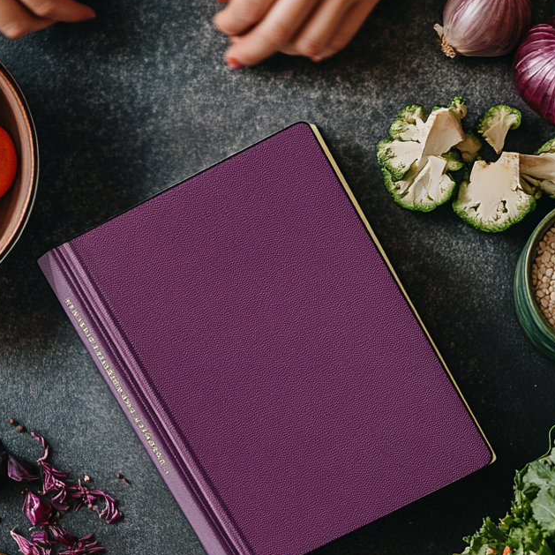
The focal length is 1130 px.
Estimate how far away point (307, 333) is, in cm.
70.7
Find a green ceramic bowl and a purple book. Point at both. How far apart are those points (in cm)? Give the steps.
Green ceramic bowl: pixel (543, 324), depth ≈ 68.6 cm
Purple book: pixel (267, 355), depth ≈ 70.8 cm
Difference in the image plane ≈ 16.7 cm
Depth difference = 70.8 − 68.6 = 2.2 cm
Total distance = √(difference in the image plane² + depth difference²) = √(16.7² + 2.2²) = 16.8 cm
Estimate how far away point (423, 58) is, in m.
0.73
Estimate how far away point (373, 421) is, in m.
0.70
